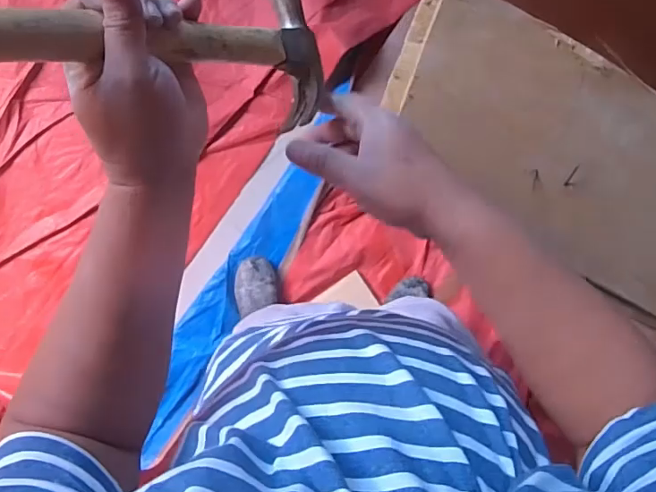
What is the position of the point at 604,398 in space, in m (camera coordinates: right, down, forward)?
(0.211, 0.116, 0.365)

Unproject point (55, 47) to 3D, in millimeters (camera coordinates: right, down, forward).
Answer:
(-142, -104, 249)

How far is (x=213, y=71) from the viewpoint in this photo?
4.592 feet

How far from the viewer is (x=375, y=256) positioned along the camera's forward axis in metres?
1.413

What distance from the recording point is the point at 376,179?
37.0 centimetres

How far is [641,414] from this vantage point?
1.049ft

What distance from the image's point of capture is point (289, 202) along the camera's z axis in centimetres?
136.9

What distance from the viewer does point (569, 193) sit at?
0.552 m

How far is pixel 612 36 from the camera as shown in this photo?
1.808 ft

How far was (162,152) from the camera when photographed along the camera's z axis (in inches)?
11.74

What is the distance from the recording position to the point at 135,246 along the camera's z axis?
1.059ft
